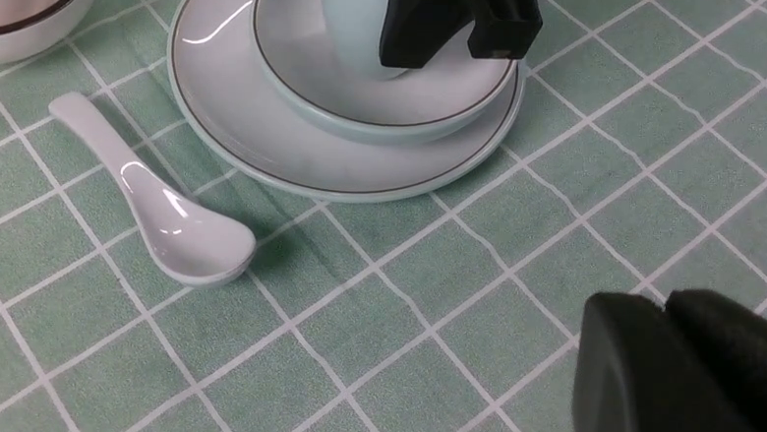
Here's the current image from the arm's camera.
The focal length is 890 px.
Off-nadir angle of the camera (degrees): 31
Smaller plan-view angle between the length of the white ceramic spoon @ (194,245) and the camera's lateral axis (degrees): 43
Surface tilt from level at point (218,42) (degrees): 16
